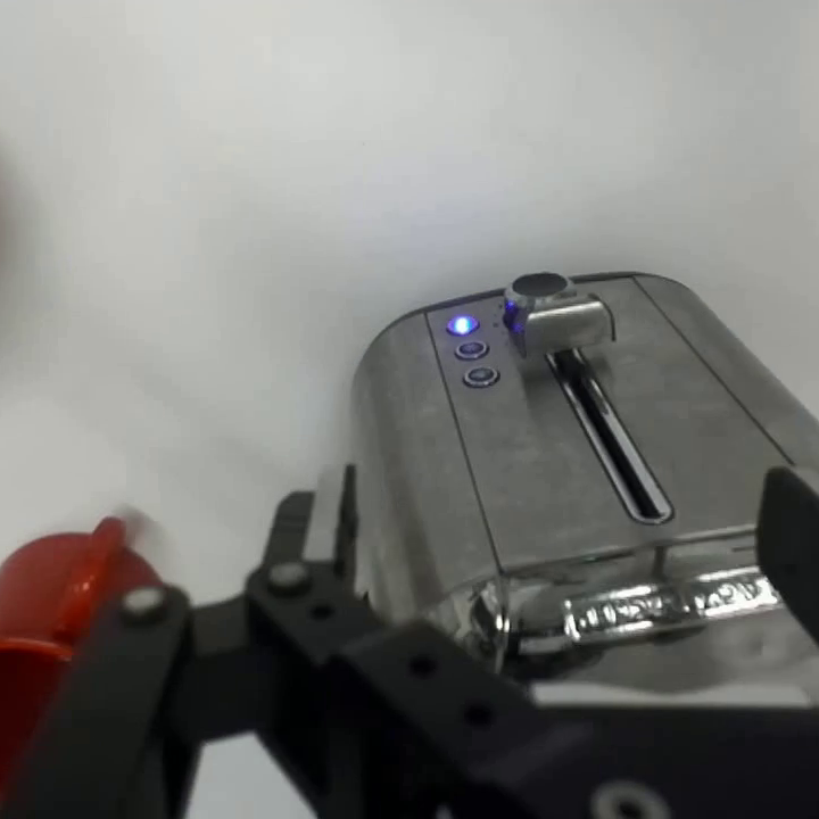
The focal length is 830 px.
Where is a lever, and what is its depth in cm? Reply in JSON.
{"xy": [569, 328], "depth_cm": 26.2}
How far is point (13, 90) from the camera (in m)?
0.295
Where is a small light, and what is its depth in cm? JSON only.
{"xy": [463, 325], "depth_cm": 29.8}
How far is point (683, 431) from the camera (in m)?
0.224
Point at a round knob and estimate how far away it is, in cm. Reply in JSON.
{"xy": [540, 286], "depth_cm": 27.8}
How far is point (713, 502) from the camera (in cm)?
20.0
